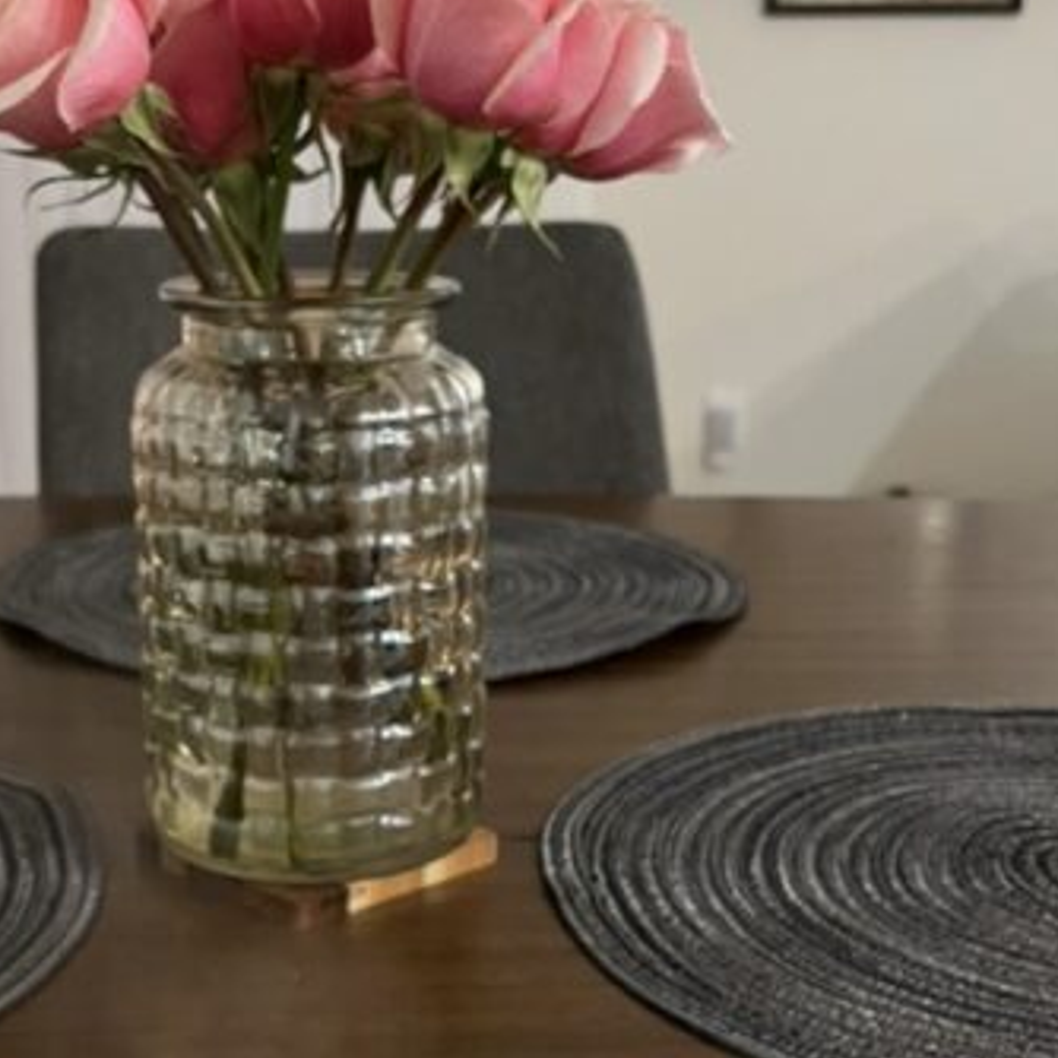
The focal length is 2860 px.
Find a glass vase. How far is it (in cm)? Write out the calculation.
Pixel: (308, 587)
Endpoints: (308, 289), (315, 879)
Apparent size = sqrt((315 - 308)^2 + (879 - 289)^2) = 590 px
Physical size: about 16.8 cm
Distance from the camera = focal length * physical size / apparent size = 2860 * 16.8 / 590 = 81.4 cm
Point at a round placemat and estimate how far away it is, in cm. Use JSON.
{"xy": [524, 590], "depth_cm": 119.1}
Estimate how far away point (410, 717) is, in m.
0.830
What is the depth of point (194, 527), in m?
0.817
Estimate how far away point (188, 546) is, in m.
0.820
